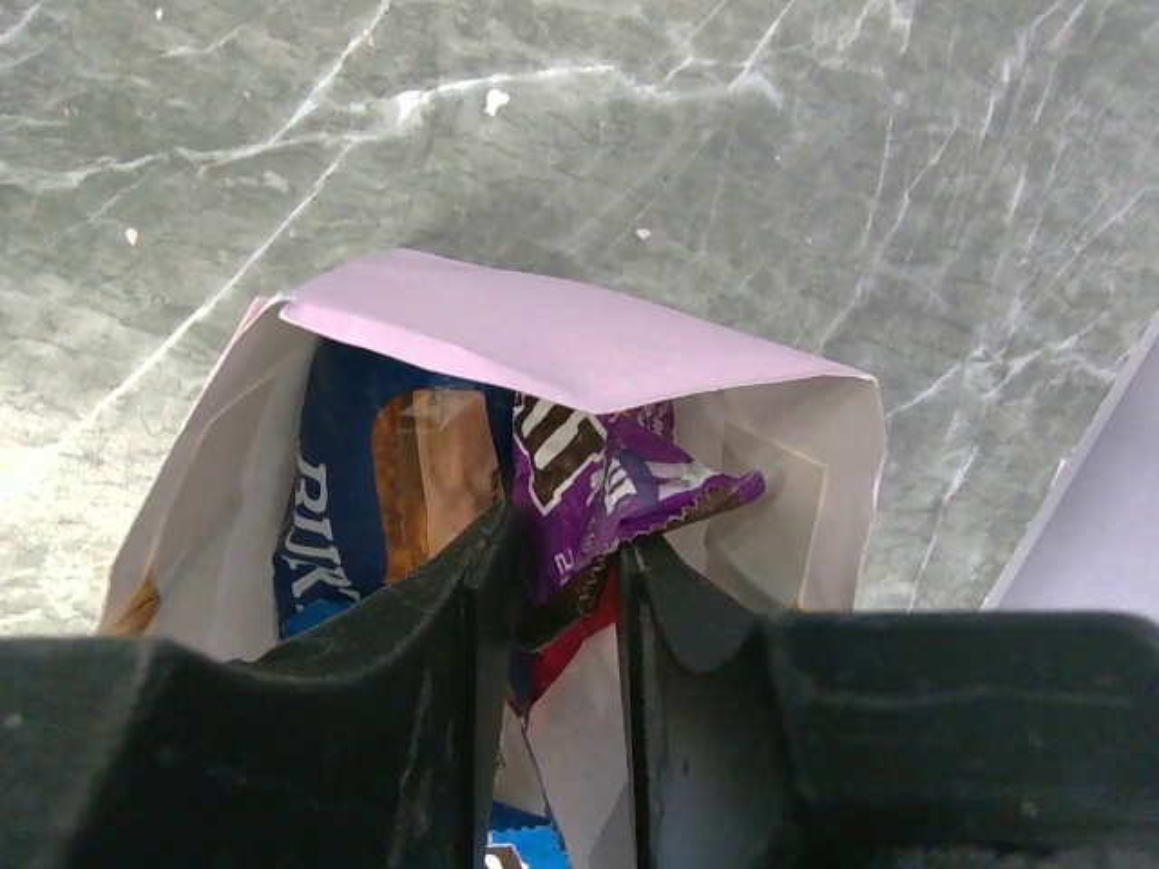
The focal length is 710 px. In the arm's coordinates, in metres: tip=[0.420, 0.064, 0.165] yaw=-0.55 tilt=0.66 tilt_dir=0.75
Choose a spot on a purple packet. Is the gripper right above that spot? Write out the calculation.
Purple packet: pixel (605, 480)
Where the gripper would land: (578, 509)
Offset right in the picture ≈ 0.001 m
Offset up in the picture ≈ 0.014 m
Picture right, in the arm's axes = (cos(yaw), sin(yaw)) = (cos(-0.55), sin(-0.55)) = (0.853, -0.523)
Picture up, in the arm's axes = (-sin(yaw), cos(yaw)) = (0.523, 0.853)
Move = offset right × picture right + offset up × picture up = 0.001 × (0.853, -0.523) + 0.014 × (0.523, 0.853) = (0.008, 0.011) m
Target = tip + move = (0.420, 0.064) + (0.008, 0.011) = (0.428, 0.075) m
Length of the move = √(0.008² + 0.011²) = 0.014 m
Lined up (within 0.02 m)? 0.014 < 0.02, so yes
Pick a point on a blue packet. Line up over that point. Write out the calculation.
Blue packet: pixel (404, 444)
Where the gripper would land: (578, 509)
Offset right in the picture ≈ -0.035 m
Offset up in the picture ≈ 0.011 m
Picture right, in the arm's axes = (cos(yaw), sin(yaw)) = (cos(-0.55), sin(-0.55)) = (0.853, -0.523)
Picture up, in the arm's axes = (-sin(yaw), cos(yaw)) = (0.523, 0.853)
Move = offset right × picture right + offset up × picture up = -0.035 × (0.853, -0.523) + 0.011 × (0.523, 0.853) = (-0.024, 0.028) m
Target = tip + move = (0.420, 0.064) + (-0.024, 0.028) = (0.396, 0.092) m
Length of the move = √((-0.024)² + 0.028²) = 0.037 m
Lined up before the move (within 0.02 m)? 0.037 ≥ 0.02, so no
